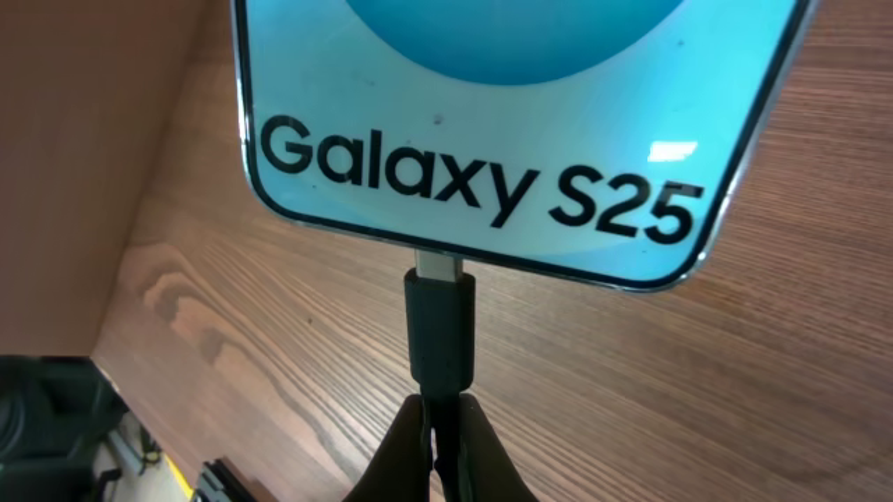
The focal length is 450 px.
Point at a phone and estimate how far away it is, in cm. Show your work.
Location: (519, 134)
Edge pixels: (243, 145), (754, 145)
Size in the image = 754 − 243 = 511 px
Real size ≈ 6.8 cm
Distance = focal length × real size / size in the image = 450 × 6.8 / 511 = 6.0 cm
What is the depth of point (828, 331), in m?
0.249
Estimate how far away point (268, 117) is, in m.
0.065
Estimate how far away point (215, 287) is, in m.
0.583
